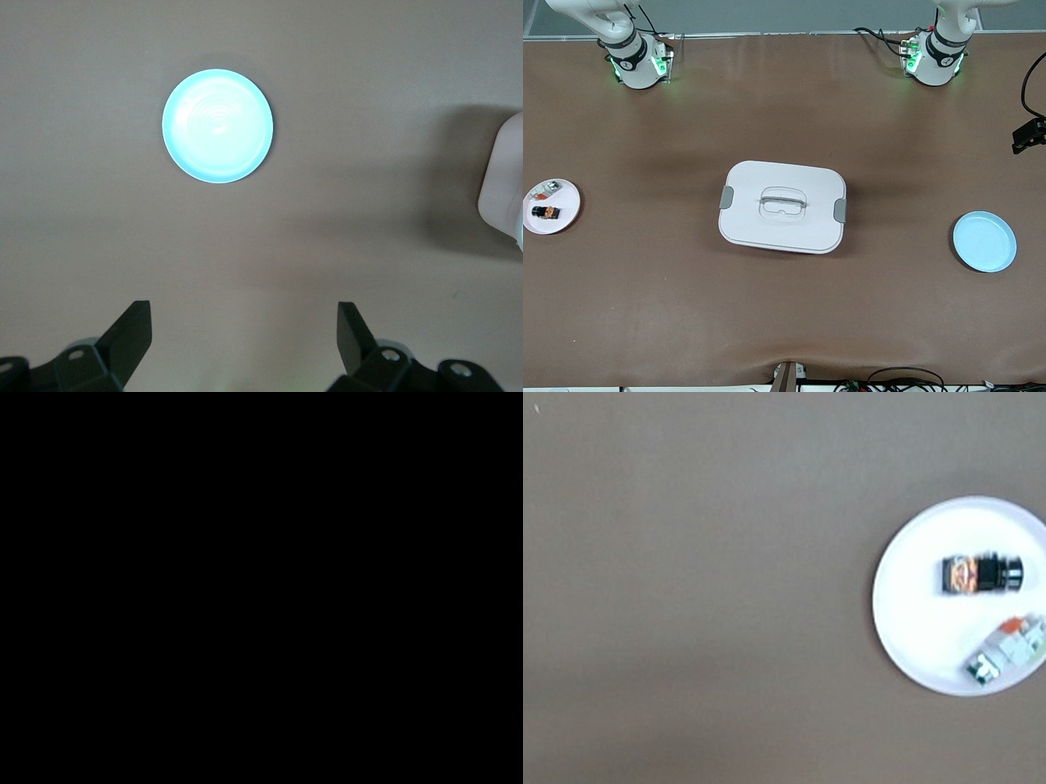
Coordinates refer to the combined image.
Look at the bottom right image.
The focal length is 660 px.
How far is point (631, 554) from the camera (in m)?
0.633
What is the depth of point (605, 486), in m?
0.624
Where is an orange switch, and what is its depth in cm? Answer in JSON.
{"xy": [982, 571], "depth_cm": 60.0}
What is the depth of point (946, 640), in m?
0.634
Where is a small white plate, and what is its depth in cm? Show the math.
Location: (917, 620)
Opposite edges: (971, 498), (971, 696)
Span in pixels = 696 - 498 = 198 px
Physical span: about 18.7 cm
Distance = focal length * physical span / span in pixels = 660 * 18.7 / 198 = 62.3 cm
